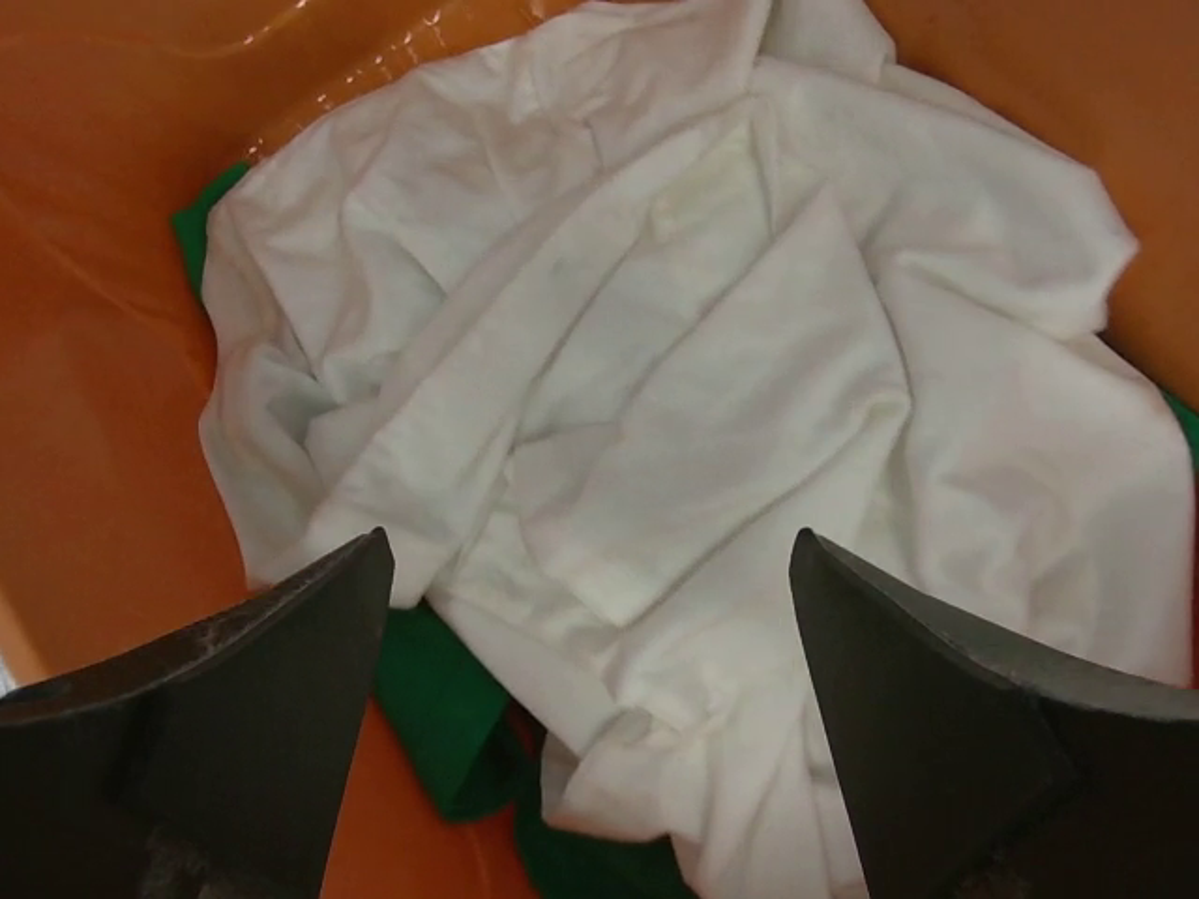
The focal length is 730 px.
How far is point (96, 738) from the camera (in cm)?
6.3
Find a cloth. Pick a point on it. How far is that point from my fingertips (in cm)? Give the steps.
Where the fingertips would meet: at (586, 553), depth: about 14.9 cm
Cloth: at (647, 291), depth: about 23.1 cm
Ahead = object depth - fingertip depth = 23.1 - 14.9 = 8.2 cm
Right of the fingertips: about 1.8 cm
Down from the fingertips: about -7.1 cm
Distance = sqrt(ahead^2 + right^2 + down^2) = sqrt(8.2^2 + 1.8^2 + (-7.1)^2) = 11.0 cm
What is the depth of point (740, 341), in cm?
22.1
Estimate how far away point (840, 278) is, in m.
0.22
